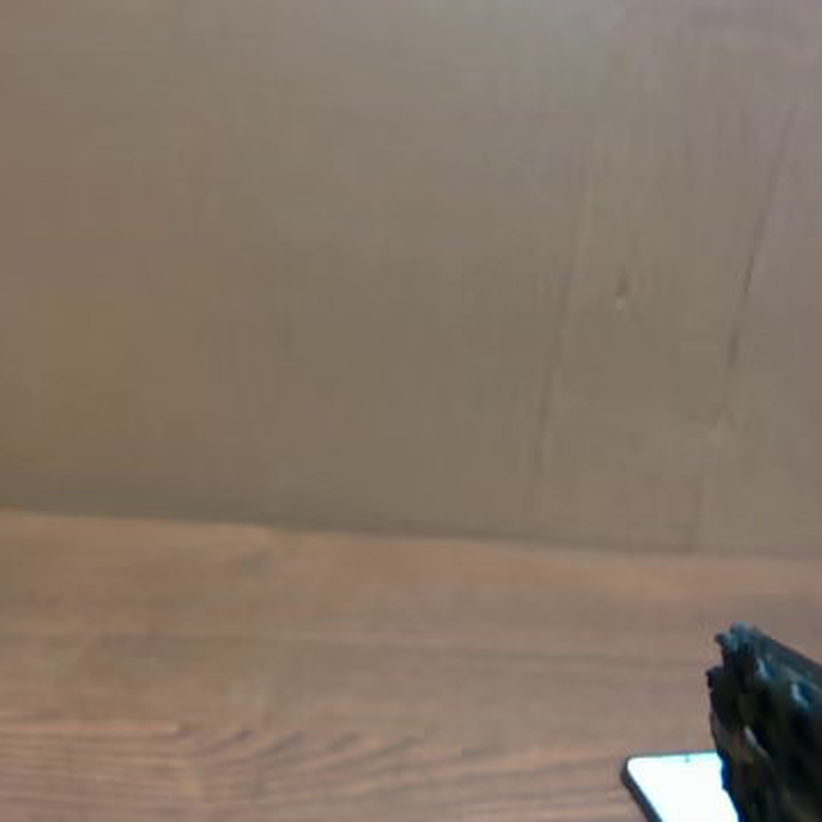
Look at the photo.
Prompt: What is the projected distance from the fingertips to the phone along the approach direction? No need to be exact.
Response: 20 cm

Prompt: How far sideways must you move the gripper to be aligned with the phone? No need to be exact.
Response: right by 19 cm

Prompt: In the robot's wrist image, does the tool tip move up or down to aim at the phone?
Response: down

